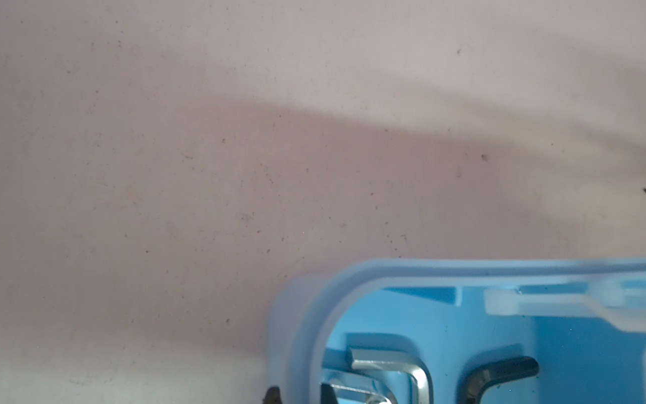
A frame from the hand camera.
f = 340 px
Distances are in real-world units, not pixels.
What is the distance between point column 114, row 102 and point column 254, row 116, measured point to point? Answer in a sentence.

In the real scene, point column 114, row 102 and point column 254, row 116 are separated by 0.057m, point to point.

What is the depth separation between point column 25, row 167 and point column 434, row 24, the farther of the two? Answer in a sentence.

Relative to the camera, point column 434, row 24 is deeper than point column 25, row 167 by 0.074m.

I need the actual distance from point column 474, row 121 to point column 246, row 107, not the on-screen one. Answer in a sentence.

Point column 246, row 107 lies at a distance from point column 474, row 121 of about 0.123m.

